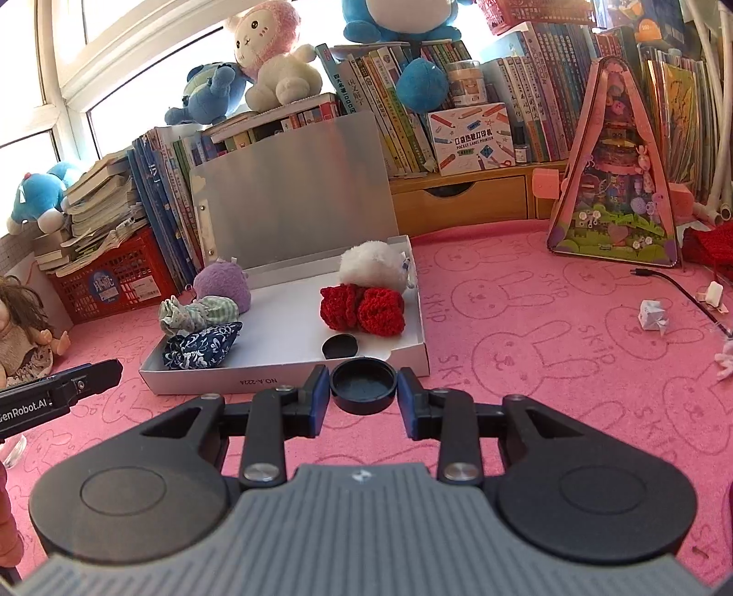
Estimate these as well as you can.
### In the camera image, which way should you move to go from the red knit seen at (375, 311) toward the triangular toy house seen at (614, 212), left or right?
right

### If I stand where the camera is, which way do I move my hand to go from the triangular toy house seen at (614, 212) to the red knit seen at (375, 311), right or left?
left

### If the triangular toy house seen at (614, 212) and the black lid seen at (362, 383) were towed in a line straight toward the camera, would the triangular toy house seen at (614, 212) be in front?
no

